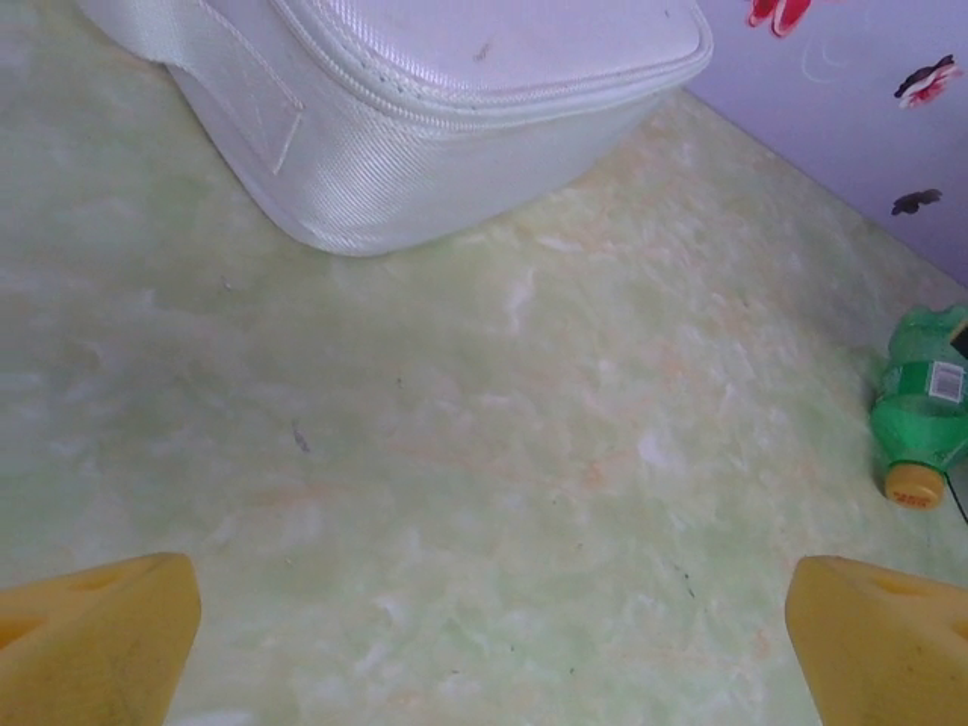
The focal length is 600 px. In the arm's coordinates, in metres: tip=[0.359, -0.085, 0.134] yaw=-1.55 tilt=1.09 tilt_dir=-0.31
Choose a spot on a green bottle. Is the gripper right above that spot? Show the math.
Green bottle: pixel (918, 416)
Where the gripper would land: (292, 603)
Error right in the image ≈ 0.374 m
Error up in the image ≈ 0.132 m
Image right, in the arm's axes = (cos(yaw), sin(yaw)) = (cos(-1.55), sin(-1.55)) = (0.021, -1.000)
Image up, in the arm's axes = (-sin(yaw), cos(yaw)) = (1.000, 0.021)
Move = error right × image right + error up × image up = 0.374 × (0.021, -1.000) + 0.132 × (1.000, 0.021) = (0.140, -0.371) m
New position = tip + move = (0.359, -0.085) + (0.140, -0.371) = (0.499, -0.456) m
Length of the move = √(0.140² + (-0.371)²) = 0.397 m
Lined up (within 0.02 m)? 0.397 ≥ 0.02, so no
